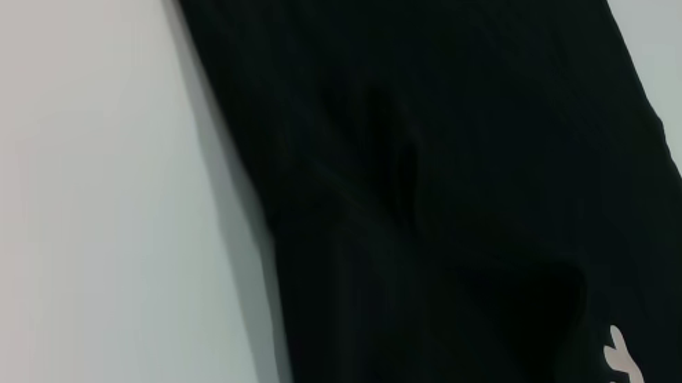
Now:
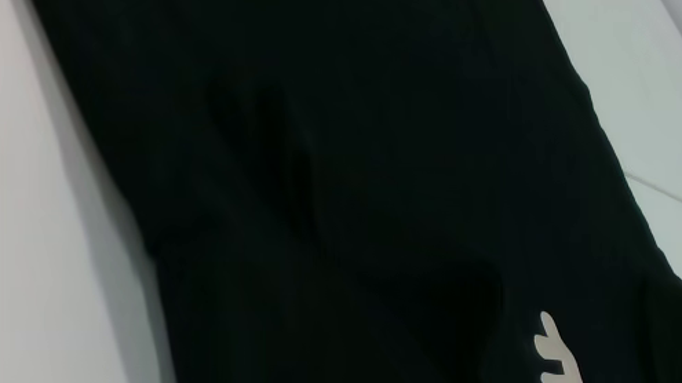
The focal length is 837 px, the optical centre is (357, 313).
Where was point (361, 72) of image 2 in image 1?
[454, 85]
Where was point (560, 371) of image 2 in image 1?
[626, 382]
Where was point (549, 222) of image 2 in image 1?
[620, 243]
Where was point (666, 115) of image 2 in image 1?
out of view
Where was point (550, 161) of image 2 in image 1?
[623, 186]
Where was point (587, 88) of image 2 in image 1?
[659, 121]
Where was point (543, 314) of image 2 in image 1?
[613, 328]
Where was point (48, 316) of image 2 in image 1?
[185, 271]
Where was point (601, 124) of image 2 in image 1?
[672, 157]
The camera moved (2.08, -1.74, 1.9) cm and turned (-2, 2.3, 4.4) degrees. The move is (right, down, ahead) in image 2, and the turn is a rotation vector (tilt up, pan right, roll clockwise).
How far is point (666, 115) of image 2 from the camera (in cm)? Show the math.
Match in image 1: out of view, so can't triangulate
Depth by eye ~ 78.7 cm
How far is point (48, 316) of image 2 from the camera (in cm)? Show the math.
Match in image 1: (185, 271)
Lens distortion: small
Without the rotation = (185, 271) rotated by (2, -2.3, -4.4) degrees = (145, 256)
Parallax in x = 145 - 48 = 97 px
Pixels from centre = 145 - 357 = -212 px
Depth = (focal length * move right - pixels from centre * move ahead) / parallax = (837 * 2.08 - (-212) * 1.9) / 97 = (1740.96 - (-402.8)) / 97 = 2143.76 / 97 = 22.1 cm
